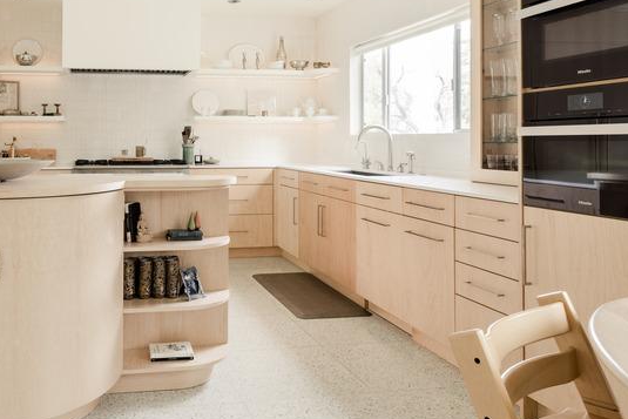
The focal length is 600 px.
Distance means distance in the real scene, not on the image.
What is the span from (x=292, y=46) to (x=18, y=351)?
16.9ft

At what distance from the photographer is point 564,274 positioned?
2.31 metres

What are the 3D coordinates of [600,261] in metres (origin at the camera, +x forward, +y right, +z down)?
(2.14, 0.97, 0.17)

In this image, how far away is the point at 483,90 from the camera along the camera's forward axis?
3504 mm

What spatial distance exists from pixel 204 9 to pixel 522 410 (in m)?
4.91

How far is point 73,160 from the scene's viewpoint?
5.98 metres

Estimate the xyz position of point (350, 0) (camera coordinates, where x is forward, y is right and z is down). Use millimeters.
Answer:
(5762, 350, -2026)

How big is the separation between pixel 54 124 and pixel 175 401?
13.9ft

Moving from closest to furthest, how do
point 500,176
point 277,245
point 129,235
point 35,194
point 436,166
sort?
point 35,194 → point 129,235 → point 500,176 → point 436,166 → point 277,245

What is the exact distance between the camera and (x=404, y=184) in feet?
11.5

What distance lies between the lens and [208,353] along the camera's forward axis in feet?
9.15

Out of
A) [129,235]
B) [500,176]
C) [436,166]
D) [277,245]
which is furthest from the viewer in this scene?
[277,245]

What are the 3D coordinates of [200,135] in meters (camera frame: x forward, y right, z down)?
(6.38, -1.23, -0.80)

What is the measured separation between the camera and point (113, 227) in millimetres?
2399

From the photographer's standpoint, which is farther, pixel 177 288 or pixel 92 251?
pixel 177 288

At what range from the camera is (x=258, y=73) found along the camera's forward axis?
6307mm

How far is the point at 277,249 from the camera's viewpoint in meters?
6.17

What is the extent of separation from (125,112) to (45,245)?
426 centimetres

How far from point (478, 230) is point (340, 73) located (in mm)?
3499

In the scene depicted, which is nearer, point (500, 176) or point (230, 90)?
point (500, 176)

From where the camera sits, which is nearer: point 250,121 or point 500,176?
point 500,176

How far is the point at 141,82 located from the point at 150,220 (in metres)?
3.75

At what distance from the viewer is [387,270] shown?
373cm
